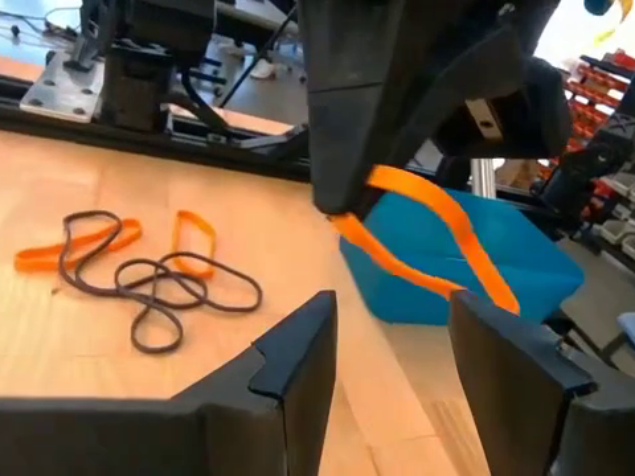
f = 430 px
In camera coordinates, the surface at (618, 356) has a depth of 182 cm.
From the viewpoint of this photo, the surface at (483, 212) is 41 cm away.
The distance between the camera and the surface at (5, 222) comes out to 28 cm.
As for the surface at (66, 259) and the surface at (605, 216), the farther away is the surface at (605, 216).
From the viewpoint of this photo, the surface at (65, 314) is 23 cm away.
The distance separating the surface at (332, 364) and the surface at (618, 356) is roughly 226 cm.
